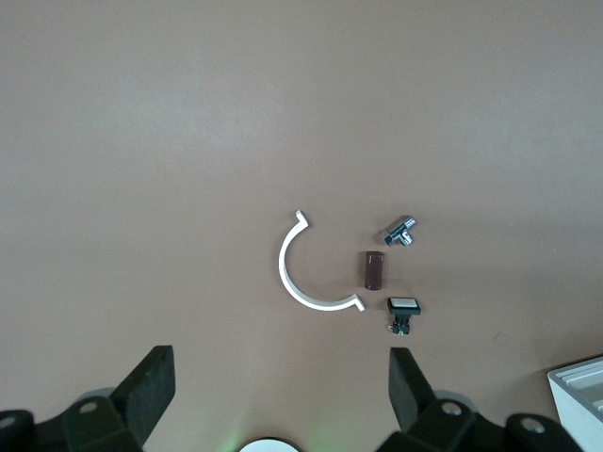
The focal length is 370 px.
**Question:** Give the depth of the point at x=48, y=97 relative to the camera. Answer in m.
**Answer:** 0.596

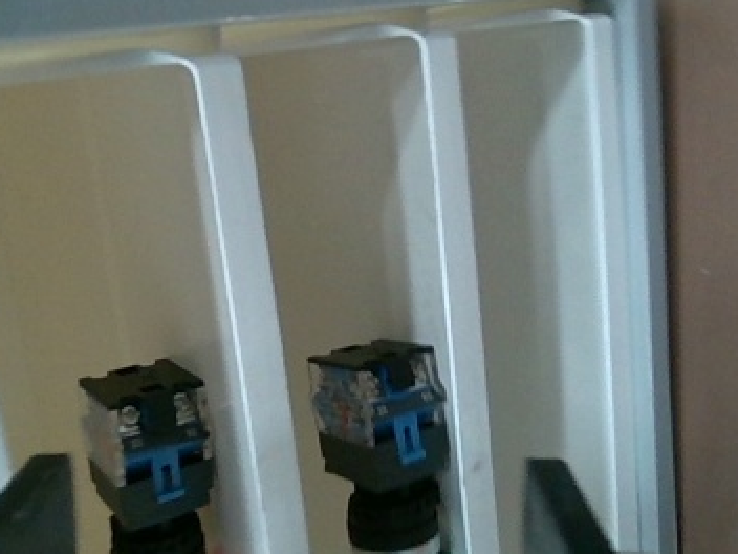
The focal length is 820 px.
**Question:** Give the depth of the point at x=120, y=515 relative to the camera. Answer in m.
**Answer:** 0.226

